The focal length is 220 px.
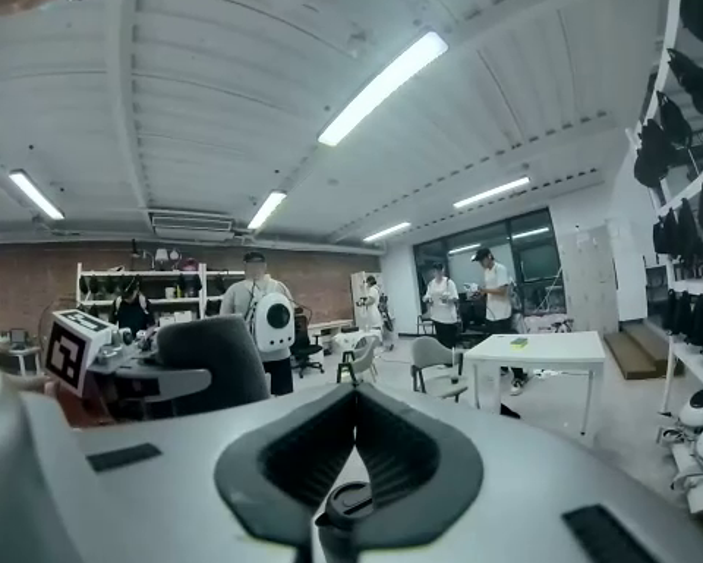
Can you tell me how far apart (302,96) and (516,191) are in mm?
4162

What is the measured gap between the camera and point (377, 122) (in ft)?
6.306

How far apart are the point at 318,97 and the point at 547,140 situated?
274.3 centimetres

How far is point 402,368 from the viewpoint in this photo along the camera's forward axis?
3345 millimetres

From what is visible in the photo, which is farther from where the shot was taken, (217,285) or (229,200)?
(217,285)

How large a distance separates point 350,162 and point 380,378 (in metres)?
2.994

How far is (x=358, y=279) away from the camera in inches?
207.42

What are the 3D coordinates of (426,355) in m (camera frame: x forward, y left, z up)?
(1.812, -0.654, -0.649)

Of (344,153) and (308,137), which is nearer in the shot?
(308,137)

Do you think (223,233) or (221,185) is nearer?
(221,185)

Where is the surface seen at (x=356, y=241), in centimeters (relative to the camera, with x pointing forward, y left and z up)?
(543.1, -12.5, 100.8)

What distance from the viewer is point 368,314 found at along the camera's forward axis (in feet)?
15.825

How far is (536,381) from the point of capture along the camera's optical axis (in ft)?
6.308

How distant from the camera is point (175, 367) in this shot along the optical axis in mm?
197

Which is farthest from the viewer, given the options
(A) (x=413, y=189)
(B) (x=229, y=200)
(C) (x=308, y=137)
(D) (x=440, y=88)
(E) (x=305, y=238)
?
(E) (x=305, y=238)

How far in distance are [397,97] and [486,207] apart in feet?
12.065

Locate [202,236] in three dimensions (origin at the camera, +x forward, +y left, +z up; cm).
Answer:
(351.5, 267.1, 78.8)

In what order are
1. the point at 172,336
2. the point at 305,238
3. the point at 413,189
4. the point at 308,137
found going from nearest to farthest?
the point at 172,336 → the point at 308,137 → the point at 413,189 → the point at 305,238

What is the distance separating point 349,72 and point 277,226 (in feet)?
11.343

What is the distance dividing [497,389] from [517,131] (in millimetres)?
2812

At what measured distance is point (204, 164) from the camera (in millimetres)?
2177

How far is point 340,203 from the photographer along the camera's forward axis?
12.199 ft

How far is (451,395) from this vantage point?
1437 millimetres
